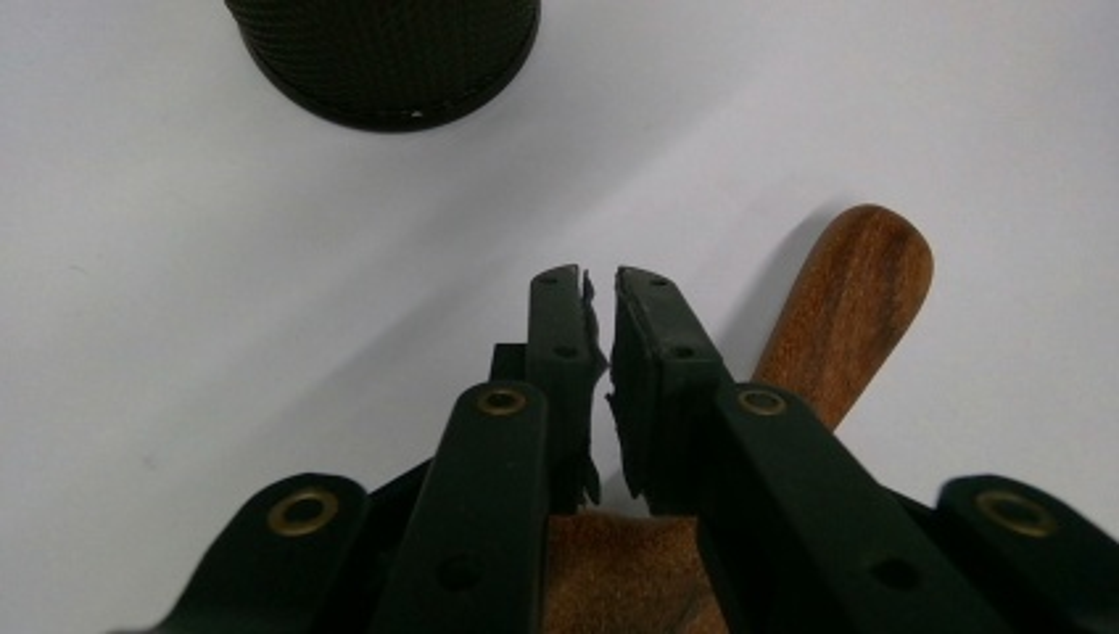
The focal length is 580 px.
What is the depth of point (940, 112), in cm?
17.6
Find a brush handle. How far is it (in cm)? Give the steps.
Pixel: (861, 289)
Opposite edges: (799, 281), (895, 341)
Span in the image = sqrt((895 - 799)^2 + (341 - 281)^2) = 113 px
Real span: about 2.6 cm
Depth = focal length * real span / span in the image = 580 * 2.6 / 113 = 13.3 cm
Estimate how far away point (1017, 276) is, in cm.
16.8
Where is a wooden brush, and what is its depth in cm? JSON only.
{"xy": [626, 577], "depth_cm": 10.5}
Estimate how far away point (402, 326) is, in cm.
14.6
